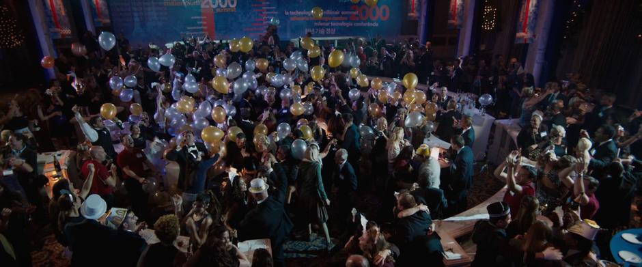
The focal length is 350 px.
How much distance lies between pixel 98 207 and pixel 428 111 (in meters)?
4.95

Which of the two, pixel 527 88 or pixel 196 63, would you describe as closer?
pixel 527 88

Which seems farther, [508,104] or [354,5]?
[354,5]

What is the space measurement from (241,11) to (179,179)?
12625mm

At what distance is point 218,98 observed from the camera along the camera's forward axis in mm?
6543

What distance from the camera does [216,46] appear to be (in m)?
13.2

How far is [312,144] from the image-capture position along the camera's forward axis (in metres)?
4.09

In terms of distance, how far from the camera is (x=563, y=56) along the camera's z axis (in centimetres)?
1059

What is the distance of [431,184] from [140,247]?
2.76m

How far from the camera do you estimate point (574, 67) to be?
394 inches

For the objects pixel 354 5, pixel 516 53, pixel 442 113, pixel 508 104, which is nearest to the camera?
pixel 442 113

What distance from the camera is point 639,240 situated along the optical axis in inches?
109

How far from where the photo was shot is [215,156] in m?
4.23

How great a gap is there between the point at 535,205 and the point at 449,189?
166 cm

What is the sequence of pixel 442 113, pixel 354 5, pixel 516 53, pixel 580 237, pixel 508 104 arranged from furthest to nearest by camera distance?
pixel 354 5, pixel 516 53, pixel 508 104, pixel 442 113, pixel 580 237

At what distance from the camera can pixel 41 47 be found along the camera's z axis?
11.0 metres

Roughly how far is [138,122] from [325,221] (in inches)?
135

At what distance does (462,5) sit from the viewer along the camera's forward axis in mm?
12211

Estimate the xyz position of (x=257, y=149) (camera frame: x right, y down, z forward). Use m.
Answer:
(-0.78, 0.19, 4.26)

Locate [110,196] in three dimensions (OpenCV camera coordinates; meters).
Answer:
(-2.32, 0.69, 3.87)

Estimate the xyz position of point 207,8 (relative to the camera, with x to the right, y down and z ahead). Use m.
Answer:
(-4.80, -5.28, 14.81)

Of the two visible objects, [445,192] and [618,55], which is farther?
[618,55]

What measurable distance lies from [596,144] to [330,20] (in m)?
12.9
